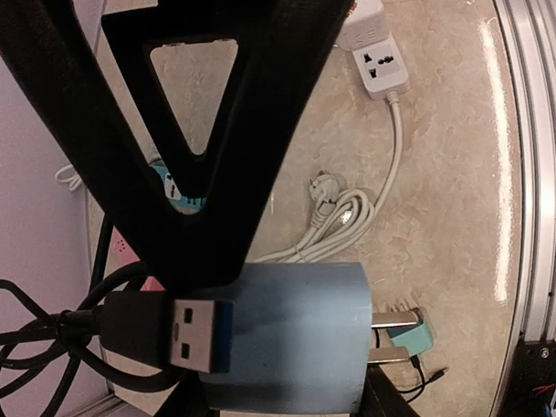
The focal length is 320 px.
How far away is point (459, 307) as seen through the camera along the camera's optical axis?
1.009ft

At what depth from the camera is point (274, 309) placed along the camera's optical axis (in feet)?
0.22

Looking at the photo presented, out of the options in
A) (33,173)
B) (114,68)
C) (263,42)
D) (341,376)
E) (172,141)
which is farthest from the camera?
(114,68)

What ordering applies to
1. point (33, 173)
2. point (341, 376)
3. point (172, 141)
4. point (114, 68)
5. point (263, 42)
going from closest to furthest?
point (263, 42), point (341, 376), point (172, 141), point (33, 173), point (114, 68)

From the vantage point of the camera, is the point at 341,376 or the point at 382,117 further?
the point at 382,117

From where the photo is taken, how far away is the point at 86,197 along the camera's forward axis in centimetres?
57.8

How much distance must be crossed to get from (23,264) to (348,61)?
0.62 meters

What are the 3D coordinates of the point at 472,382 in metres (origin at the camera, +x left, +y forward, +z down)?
(-0.233, 0.298, 0.209)

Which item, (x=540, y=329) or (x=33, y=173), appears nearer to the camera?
(x=540, y=329)

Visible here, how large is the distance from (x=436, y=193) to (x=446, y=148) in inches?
1.99

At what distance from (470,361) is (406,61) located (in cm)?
35.4

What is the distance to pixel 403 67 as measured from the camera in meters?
0.29

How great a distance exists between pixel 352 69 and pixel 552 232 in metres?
0.29

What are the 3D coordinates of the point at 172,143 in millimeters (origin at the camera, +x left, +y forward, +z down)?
(37, 107, -23)

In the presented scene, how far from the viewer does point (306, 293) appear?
0.07 metres

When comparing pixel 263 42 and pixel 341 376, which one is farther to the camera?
pixel 341 376

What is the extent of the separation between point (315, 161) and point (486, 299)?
0.25 metres

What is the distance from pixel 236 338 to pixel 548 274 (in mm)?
364

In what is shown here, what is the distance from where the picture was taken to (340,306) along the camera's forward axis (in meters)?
0.07

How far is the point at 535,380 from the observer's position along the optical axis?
0.26m

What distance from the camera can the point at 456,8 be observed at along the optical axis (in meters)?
0.29

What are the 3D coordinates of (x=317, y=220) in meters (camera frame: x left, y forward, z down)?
(-0.045, 0.370, 0.014)

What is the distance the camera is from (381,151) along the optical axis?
0.34m
